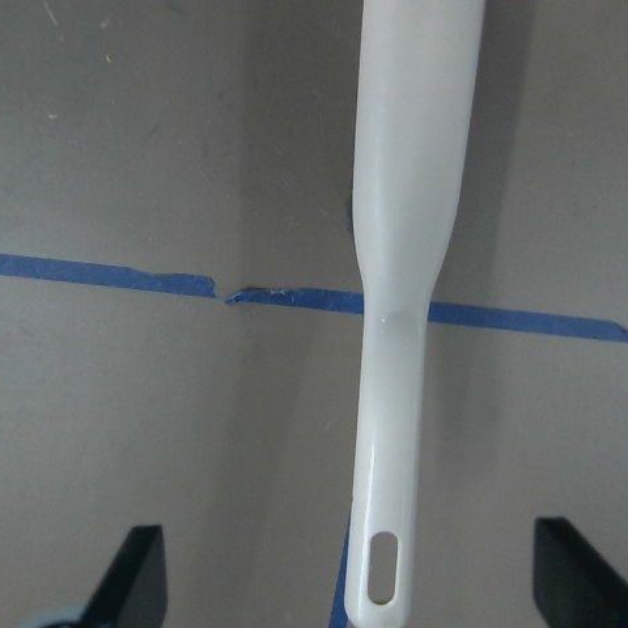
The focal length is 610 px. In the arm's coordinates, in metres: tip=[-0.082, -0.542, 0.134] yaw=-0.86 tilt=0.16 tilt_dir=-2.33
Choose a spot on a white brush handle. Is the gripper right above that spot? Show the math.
White brush handle: pixel (420, 45)
Spot straight below the gripper: (321, 366)
Gap right in the picture: about 0.031 m
Gap up in the picture: about 0.131 m
Picture right, in the arm's axes = (cos(yaw), sin(yaw)) = (cos(-0.86), sin(-0.86)) = (0.652, -0.758)
Picture up, in the arm's axes = (-sin(yaw), cos(yaw)) = (0.758, 0.652)
Move = gap right * picture right + gap up * picture up = 0.031 * (0.652, -0.758) + 0.131 * (0.758, 0.652) = (0.120, 0.062) m
Target = tip + move = (-0.082, -0.542) + (0.120, 0.062) = (0.038, -0.480) m
Length of the move = sqrt(0.120^2 + 0.062^2) = 0.135 m
Lined up (within 0.02 m)? 0.135 >= 0.02, so no
